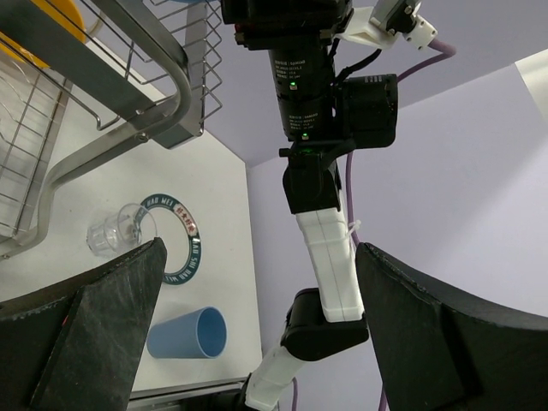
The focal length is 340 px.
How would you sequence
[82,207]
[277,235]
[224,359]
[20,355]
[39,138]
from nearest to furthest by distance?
[20,355] < [39,138] < [82,207] < [224,359] < [277,235]

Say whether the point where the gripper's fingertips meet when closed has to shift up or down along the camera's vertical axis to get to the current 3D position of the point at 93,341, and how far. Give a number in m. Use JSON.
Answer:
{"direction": "down", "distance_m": 0.019}

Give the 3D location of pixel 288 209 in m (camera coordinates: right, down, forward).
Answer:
(0.052, 0.006, 1.128)

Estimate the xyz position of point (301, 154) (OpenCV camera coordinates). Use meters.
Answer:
(0.031, -0.056, 0.353)

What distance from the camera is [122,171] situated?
682 millimetres

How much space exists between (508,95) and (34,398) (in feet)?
3.811

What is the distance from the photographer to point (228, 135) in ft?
3.548

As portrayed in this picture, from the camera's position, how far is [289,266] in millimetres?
1051

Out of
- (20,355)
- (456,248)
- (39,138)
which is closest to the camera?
(20,355)

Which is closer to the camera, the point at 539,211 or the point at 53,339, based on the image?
the point at 53,339

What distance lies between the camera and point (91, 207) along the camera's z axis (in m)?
0.590

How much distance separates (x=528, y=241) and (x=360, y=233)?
1.328ft

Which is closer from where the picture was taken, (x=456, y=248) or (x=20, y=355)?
(x=20, y=355)

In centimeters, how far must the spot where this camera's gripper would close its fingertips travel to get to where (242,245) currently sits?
88.9

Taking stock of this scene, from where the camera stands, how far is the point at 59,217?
0.534 metres

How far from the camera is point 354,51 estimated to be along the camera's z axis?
0.838 metres

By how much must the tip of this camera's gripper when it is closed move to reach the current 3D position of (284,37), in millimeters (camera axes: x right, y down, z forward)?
(16, -162, 133)

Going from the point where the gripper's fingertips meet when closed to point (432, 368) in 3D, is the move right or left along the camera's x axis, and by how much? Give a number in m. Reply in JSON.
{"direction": "right", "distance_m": 0.044}

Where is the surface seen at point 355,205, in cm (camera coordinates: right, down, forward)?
(25.3, -0.8, 102.2)

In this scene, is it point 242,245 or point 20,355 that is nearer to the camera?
point 20,355

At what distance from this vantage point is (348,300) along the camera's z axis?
44.6 cm

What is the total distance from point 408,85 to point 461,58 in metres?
0.145

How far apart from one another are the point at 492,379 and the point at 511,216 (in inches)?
37.19

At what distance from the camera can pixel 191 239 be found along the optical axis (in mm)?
797

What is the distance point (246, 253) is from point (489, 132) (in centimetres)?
77.2

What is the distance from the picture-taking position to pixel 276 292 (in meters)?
1.041

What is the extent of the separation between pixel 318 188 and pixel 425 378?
0.973 feet
